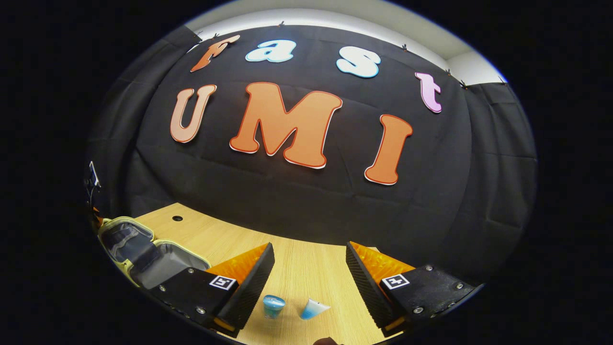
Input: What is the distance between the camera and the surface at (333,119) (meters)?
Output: 0.510 m
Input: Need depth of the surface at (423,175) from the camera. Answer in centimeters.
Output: 56.3 cm
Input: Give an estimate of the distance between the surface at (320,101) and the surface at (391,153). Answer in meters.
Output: 0.354 m
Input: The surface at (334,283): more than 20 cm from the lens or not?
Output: yes
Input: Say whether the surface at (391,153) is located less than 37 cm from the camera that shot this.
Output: no
